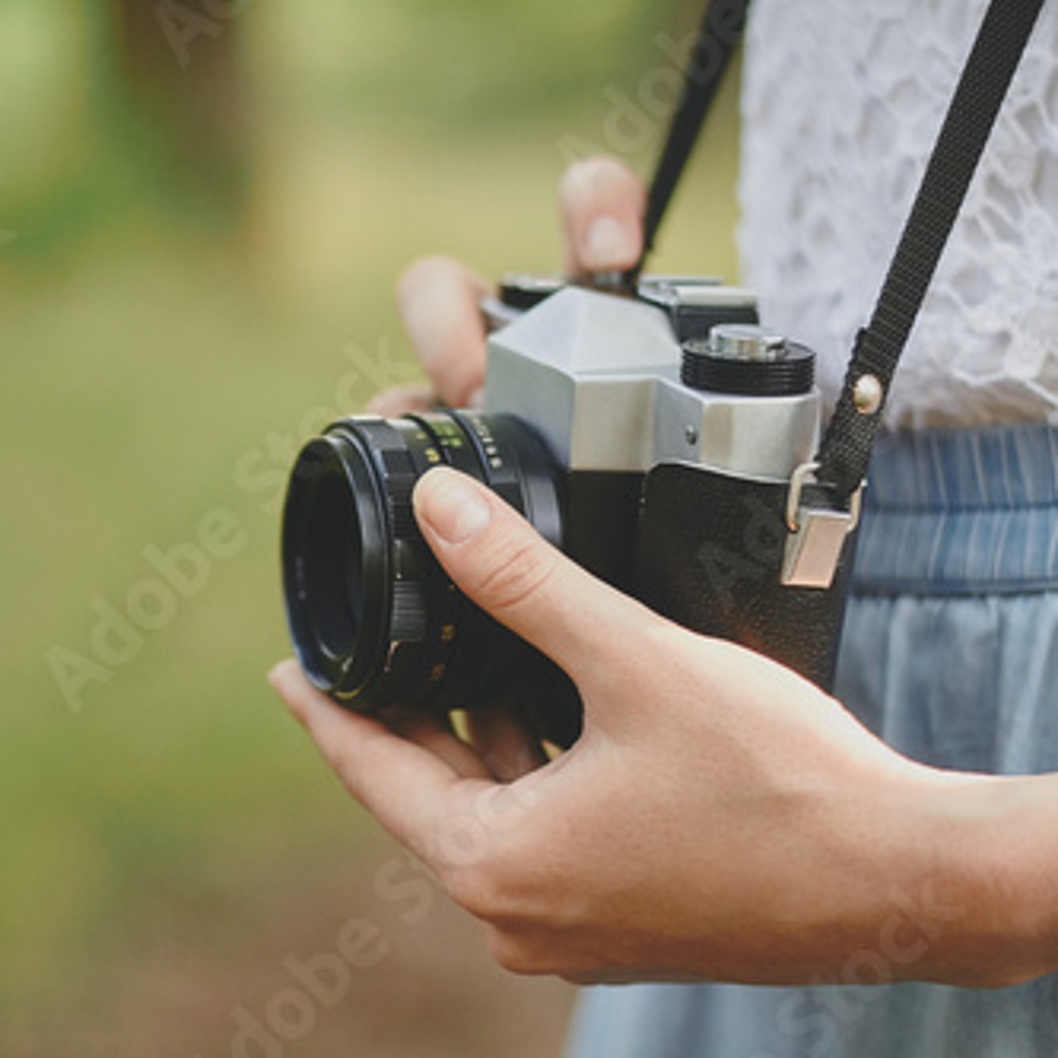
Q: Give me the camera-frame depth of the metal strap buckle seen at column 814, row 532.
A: Somewhere near 43.5 centimeters.
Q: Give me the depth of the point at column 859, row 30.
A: Somewhere near 48.6 centimeters.
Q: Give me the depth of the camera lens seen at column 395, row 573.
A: Somewhere near 47.8 centimeters.
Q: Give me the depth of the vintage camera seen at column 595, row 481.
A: Somewhere near 48.2 centimeters.
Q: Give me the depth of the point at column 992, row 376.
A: Somewhere near 45.5 centimeters.
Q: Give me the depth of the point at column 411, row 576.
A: Somewhere near 47.9 centimeters.
